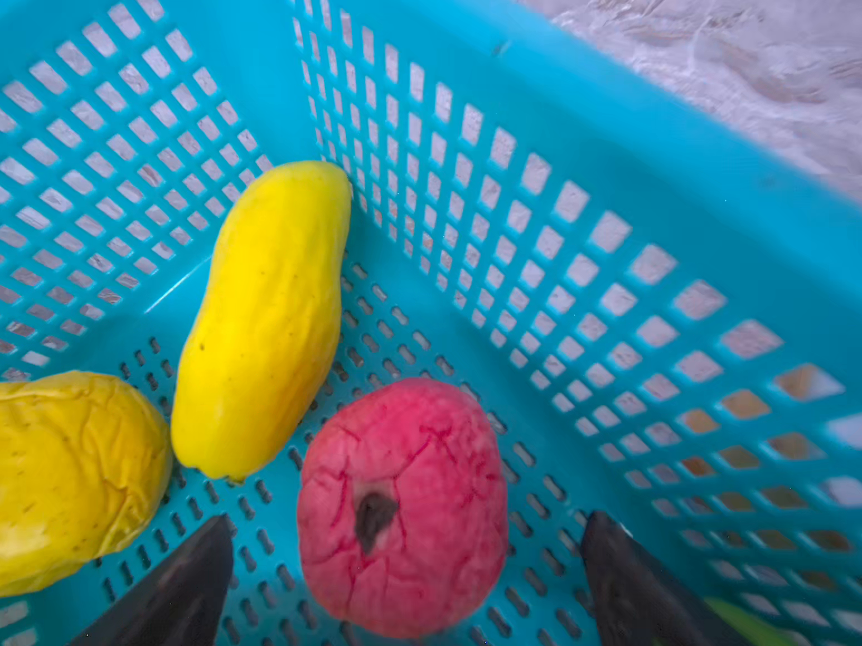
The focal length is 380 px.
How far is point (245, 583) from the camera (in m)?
0.15
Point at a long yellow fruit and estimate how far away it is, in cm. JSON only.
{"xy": [261, 344], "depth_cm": 12.3}
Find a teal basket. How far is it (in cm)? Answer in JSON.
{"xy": [681, 321], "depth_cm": 8.0}
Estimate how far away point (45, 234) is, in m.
0.15
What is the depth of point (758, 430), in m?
0.08
